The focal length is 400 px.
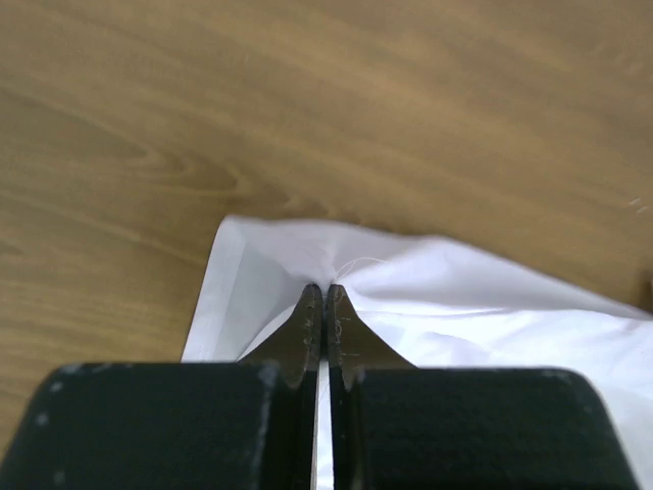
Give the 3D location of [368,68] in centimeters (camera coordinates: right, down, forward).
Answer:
(2.9, -12.5, 28.6)

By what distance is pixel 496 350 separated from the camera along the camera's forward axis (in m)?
0.295

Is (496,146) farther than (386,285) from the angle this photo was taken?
Yes

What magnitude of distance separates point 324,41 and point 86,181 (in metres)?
0.181

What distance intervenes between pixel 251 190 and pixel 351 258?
79 mm

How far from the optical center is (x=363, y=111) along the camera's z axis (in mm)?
283

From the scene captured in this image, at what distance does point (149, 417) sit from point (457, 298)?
0.276 m

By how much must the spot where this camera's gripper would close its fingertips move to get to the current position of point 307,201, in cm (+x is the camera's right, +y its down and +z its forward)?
(-1.2, -4.6, 12.0)

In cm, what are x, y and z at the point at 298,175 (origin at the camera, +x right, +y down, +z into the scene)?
(-2.0, -4.6, 26.8)

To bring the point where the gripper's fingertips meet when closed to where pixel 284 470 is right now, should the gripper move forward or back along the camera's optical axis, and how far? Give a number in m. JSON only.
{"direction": "back", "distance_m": 0.099}

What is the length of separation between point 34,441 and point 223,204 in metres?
0.232

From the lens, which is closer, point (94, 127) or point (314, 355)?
point (314, 355)

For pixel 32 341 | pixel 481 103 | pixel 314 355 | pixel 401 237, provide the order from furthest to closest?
pixel 481 103 > pixel 401 237 > pixel 32 341 > pixel 314 355

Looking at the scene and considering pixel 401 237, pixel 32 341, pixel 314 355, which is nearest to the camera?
pixel 314 355

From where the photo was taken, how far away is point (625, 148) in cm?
35.0

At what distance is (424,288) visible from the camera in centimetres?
27.8

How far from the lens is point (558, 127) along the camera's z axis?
330mm

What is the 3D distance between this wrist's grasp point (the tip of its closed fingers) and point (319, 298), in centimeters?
2.3

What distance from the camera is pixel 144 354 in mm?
239

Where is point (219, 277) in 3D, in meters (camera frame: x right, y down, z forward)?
(-0.068, 0.021, 0.247)

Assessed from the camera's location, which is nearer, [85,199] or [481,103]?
[85,199]

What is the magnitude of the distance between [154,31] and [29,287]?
0.171m

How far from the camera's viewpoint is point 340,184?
0.905 feet

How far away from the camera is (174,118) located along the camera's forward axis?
0.816ft

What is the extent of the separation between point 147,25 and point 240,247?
0.491 ft

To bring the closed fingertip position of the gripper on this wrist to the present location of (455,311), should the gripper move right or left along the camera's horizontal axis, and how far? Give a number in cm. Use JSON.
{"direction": "right", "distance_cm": 9.3}

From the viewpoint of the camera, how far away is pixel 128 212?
0.239m
